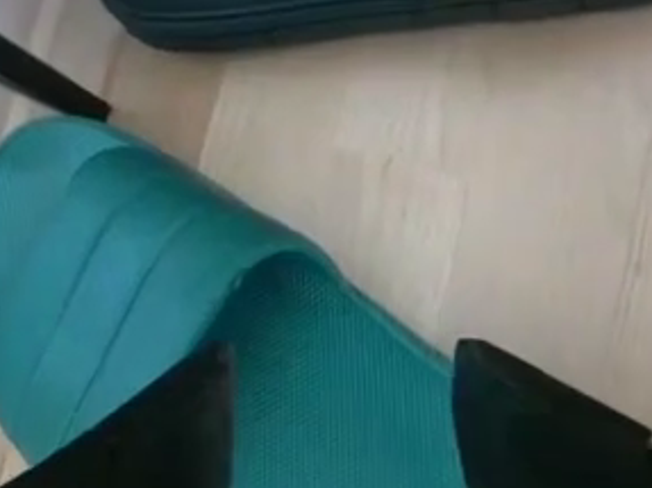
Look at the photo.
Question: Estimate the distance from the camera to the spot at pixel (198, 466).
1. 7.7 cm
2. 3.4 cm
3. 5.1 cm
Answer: 1

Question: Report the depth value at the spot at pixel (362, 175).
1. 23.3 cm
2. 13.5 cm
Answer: 1

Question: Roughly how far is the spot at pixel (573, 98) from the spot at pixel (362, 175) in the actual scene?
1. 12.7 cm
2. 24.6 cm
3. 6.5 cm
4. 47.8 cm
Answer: 3

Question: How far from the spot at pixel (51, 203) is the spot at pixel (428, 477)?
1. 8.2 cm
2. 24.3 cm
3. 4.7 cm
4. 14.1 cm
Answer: 4

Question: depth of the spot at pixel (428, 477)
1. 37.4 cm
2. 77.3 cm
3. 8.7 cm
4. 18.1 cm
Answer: 4

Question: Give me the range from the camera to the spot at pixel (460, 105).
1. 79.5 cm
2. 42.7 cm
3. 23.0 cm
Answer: 3

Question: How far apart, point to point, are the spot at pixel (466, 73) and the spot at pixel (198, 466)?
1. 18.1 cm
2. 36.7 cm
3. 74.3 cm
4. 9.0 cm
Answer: 1

